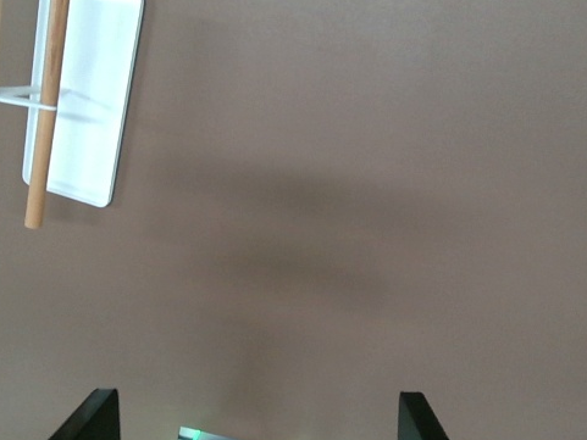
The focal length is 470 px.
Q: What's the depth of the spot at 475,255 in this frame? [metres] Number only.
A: 0.529
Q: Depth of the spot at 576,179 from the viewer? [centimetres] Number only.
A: 49.3
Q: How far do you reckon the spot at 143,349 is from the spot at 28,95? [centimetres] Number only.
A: 33.1
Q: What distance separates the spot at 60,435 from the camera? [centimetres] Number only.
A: 11.9
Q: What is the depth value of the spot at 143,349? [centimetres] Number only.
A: 60.9
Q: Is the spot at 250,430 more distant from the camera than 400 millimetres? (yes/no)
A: Yes.
